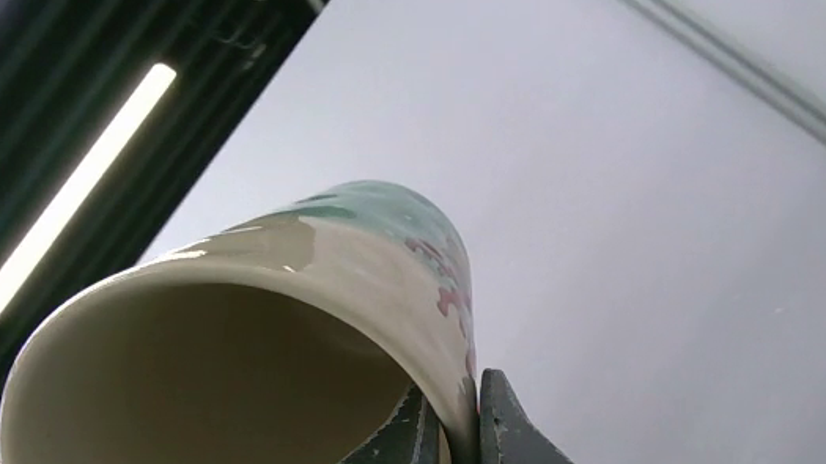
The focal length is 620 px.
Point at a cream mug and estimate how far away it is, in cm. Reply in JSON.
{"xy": [222, 370], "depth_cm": 17.8}
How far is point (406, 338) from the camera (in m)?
0.11
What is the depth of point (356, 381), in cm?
21.3
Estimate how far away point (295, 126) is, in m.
0.83
